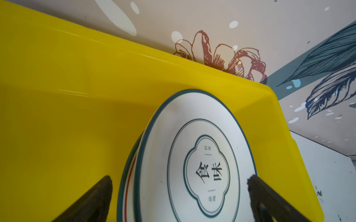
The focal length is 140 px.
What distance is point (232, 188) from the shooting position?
0.521 feet

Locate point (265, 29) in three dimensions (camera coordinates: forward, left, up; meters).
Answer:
(0.187, -0.125, 0.110)

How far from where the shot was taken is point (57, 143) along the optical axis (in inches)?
5.86

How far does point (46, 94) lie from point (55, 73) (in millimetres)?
38

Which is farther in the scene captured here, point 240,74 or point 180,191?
point 240,74

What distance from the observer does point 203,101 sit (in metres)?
0.171

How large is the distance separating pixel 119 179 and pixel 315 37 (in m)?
0.321

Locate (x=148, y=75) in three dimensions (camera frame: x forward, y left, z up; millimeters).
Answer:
(151, 33, 38)

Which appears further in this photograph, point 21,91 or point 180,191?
point 21,91

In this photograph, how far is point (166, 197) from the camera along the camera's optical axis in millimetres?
117

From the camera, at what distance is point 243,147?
0.599 feet

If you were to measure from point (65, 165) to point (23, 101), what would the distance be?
7.8cm

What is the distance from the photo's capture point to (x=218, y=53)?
0.226 meters

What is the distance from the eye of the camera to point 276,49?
0.211 m

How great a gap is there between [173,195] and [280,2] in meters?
0.236

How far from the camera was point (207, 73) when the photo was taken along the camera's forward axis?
6.26 inches

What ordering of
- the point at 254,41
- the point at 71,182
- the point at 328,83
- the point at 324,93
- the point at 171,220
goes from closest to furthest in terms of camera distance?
the point at 171,220
the point at 71,182
the point at 254,41
the point at 328,83
the point at 324,93

